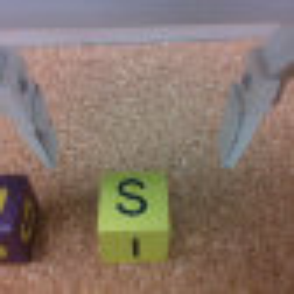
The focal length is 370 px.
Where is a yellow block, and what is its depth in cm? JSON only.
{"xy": [134, 218], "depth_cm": 17.3}
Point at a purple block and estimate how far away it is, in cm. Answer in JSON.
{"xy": [15, 218], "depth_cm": 17.2}
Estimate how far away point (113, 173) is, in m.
0.19
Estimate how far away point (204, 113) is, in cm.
26.8
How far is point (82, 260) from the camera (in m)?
0.20
